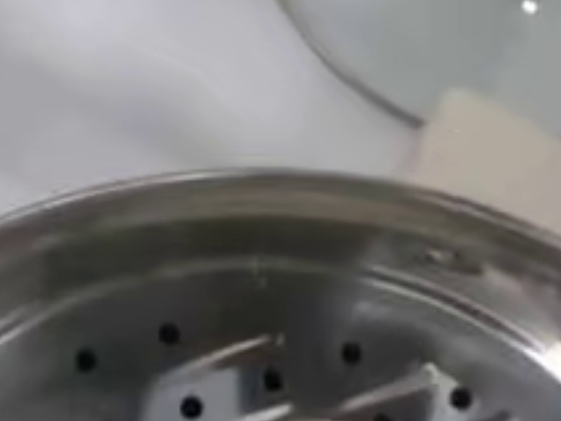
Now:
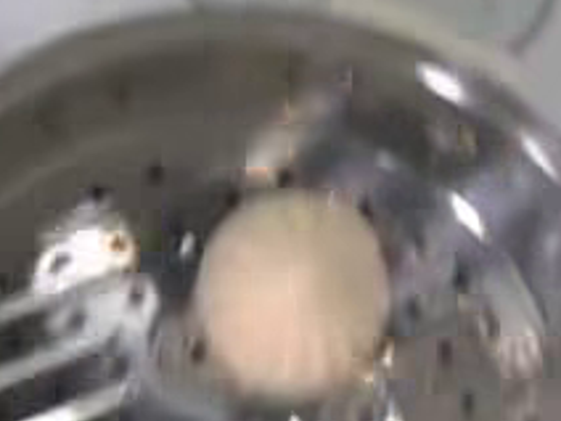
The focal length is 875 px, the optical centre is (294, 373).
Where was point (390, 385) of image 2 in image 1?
out of view
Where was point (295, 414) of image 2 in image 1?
out of view
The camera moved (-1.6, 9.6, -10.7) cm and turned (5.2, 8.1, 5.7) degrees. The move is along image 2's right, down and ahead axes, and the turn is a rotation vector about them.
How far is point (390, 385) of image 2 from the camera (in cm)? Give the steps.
Same point in image 1: out of view, so can't triangulate
Depth by eye ~ 35.0 cm
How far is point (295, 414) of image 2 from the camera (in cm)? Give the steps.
Same point in image 1: out of view, so can't triangulate
Depth by eye ~ 33.9 cm
